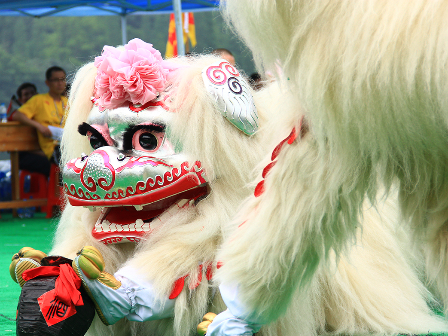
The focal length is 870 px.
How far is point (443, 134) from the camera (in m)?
2.126
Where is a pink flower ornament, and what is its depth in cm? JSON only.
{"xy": [129, 74], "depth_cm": 280.1}
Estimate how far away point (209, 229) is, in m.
2.760
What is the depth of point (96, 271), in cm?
258.0
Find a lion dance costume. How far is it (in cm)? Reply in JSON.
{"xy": [187, 207], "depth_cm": 285.5}
